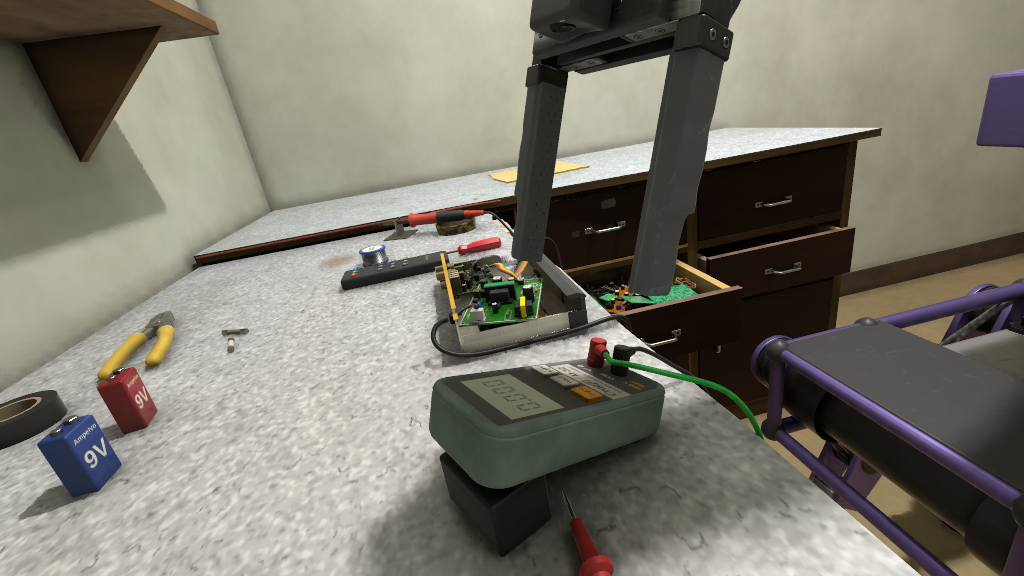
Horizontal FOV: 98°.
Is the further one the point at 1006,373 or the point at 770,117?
the point at 770,117

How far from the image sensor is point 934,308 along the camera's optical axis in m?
0.682

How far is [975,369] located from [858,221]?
157.0cm

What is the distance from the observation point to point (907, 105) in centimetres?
168.4

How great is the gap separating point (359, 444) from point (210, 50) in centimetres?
137.2

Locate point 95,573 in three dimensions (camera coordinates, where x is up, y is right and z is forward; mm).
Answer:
(-150, -219, 237)

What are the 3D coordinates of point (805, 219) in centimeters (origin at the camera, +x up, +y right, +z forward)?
(17.3, 74.2, 113.6)

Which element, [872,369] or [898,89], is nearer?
[872,369]

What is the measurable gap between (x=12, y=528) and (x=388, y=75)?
4.291ft

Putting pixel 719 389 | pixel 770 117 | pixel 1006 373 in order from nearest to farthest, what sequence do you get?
pixel 719 389, pixel 1006 373, pixel 770 117

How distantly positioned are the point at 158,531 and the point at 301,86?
4.357 ft

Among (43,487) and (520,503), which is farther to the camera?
(43,487)

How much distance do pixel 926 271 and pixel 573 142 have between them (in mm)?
1714

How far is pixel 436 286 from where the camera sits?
0.573 meters

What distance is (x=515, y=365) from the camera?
365 millimetres

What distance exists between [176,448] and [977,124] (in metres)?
2.642

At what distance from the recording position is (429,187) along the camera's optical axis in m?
1.310

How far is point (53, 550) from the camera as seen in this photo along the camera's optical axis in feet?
0.841

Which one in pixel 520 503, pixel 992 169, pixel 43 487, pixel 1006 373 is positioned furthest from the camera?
pixel 992 169

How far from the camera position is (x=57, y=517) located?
0.281 m

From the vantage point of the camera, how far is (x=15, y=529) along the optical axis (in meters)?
0.277

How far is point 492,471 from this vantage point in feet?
0.624

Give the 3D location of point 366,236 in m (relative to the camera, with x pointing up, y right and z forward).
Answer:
(0.106, -0.301, 0.928)
